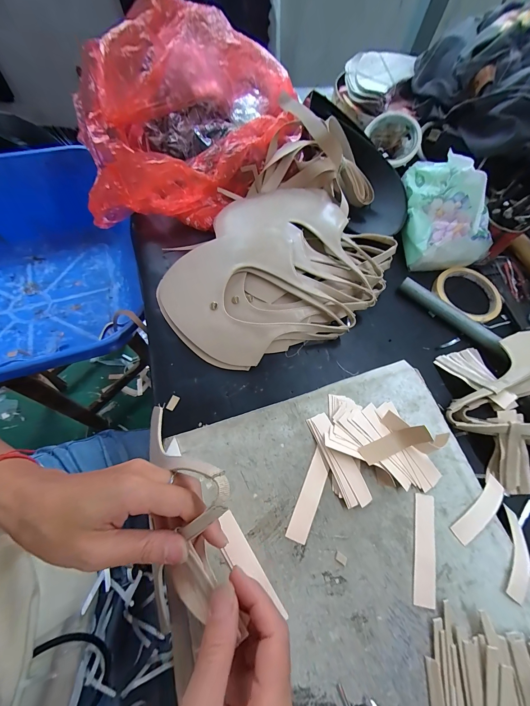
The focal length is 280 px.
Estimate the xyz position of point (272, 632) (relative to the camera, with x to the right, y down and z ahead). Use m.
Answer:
(0.004, 0.163, 0.162)

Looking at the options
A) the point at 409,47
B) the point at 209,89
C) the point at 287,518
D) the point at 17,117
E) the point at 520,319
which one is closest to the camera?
the point at 287,518

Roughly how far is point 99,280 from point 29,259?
0.20 metres

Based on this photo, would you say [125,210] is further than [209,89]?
No

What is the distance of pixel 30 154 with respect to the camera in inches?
23.95

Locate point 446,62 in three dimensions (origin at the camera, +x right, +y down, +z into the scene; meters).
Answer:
(0.312, -0.500, 0.478)

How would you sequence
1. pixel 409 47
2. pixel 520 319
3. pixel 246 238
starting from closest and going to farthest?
pixel 246 238 → pixel 520 319 → pixel 409 47

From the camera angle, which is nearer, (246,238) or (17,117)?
(246,238)

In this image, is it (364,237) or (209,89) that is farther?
(209,89)

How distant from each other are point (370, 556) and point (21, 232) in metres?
0.94

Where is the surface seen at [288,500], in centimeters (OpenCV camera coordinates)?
(2.3, 14.0, 26.4)

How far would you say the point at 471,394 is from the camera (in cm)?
32.0

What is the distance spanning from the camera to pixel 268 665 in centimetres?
15.2

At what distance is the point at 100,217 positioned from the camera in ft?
1.29

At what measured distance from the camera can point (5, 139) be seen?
102.0 cm

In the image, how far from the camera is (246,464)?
0.897 feet

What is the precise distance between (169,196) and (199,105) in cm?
21.6

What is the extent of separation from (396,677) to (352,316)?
0.33 m

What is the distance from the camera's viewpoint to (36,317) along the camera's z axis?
2.066ft

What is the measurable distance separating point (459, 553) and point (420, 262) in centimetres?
35.6

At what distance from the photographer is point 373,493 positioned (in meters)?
0.27

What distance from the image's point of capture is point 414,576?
247 mm

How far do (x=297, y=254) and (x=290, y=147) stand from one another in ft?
0.54
